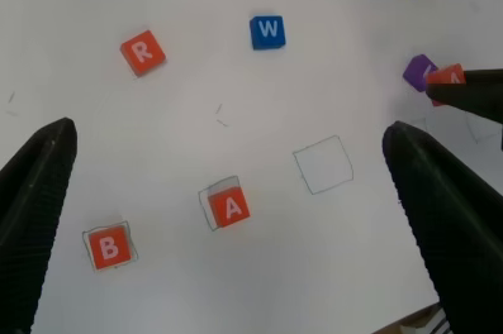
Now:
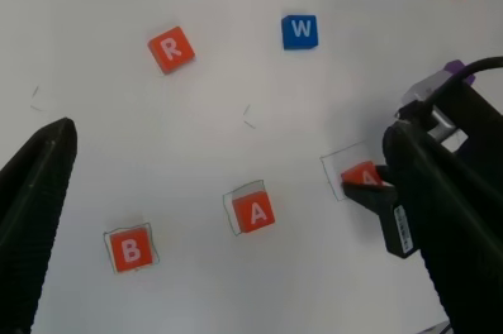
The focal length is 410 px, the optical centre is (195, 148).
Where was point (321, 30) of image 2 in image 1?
[287, 30]
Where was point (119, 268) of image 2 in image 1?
[98, 266]
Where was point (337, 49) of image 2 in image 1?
[304, 48]
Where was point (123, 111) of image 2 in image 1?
[98, 114]
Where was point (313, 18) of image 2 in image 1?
[279, 18]
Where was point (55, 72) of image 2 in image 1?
[30, 78]
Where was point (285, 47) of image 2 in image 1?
[254, 47]
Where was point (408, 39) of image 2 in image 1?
[373, 36]
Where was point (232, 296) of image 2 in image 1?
[211, 290]
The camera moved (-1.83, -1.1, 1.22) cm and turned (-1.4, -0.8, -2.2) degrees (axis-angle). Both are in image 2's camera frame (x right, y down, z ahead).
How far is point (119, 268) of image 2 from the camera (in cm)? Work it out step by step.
Same point in image 1: (98, 266)
Lens distortion: small
Corrected for the turn = (98, 266) rotated by (1.4, 0.8, 2.2) degrees = (100, 251)
Disparity in x = 100 - 119 = -19 px
Pixels from centre = 100 - 195 = -95 px
Depth = (focal length × move right - pixels from centre × move ahead) / disparity = (410 × (-1.83) - (-95) × 1.22) / (-19) = (-750.3 - (-115.9)) / (-19) = -634.4 / (-19) = 33.4 cm
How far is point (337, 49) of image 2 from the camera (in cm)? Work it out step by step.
Same point in image 1: (304, 48)
Lens distortion: small
Corrected for the turn = (304, 48) rotated by (1.4, 0.8, 2.2) degrees = (315, 41)
Disparity in x = 315 - 337 = -22 px
Pixels from centre = 315 - 195 = 120 px
Depth = (focal length × move right - pixels from centre × move ahead) / disparity = (410 × (-1.83) - 120 × 1.22) / (-22) = (-750.3 - 146.4) / (-22) = -896.7 / (-22) = 40.8 cm
